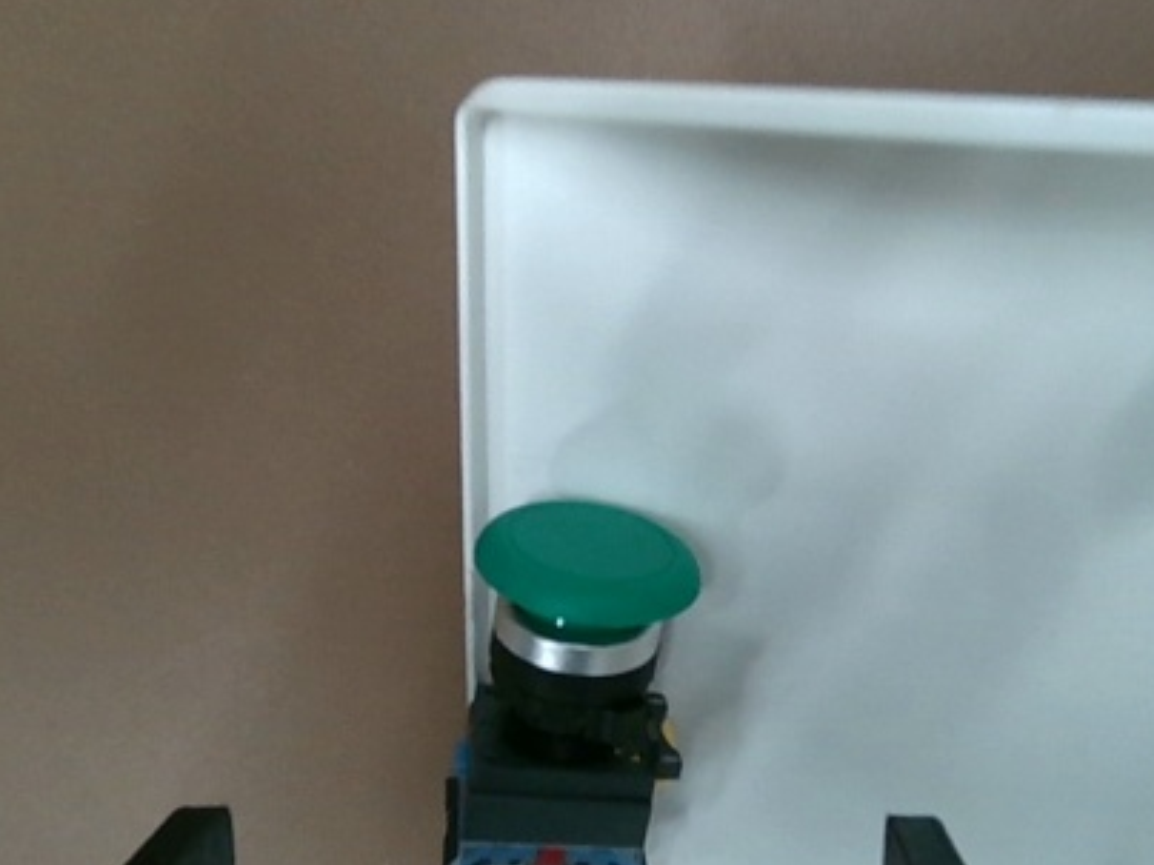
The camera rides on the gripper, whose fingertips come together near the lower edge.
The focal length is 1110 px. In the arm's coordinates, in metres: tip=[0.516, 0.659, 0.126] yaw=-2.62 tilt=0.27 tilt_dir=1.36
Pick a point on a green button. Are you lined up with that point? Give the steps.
Green button: at (567, 712)
Spot straight below the gripper: (600, 756)
Gap right in the image ~ -0.005 m
Gap up in the image ~ 0.009 m
Image right, in the arm's axes = (cos(yaw), sin(yaw)) = (cos(-2.62), sin(-2.62)) = (-0.867, -0.498)
Image up, in the arm's axes = (-sin(yaw), cos(yaw)) = (0.498, -0.867)
Move = gap right * image right + gap up * image up = -0.005 * (-0.867, -0.498) + 0.009 * (0.498, -0.867) = (0.009, -0.005) m
New position = tip + move = (0.516, 0.659) + (0.009, -0.005) = (0.525, 0.654) m
Distance to move = sqrt(0.009**2 + (-0.005)**2) = 0.010 m
Lined up (within 0.02 m)? 0.010 < 0.02, so yes
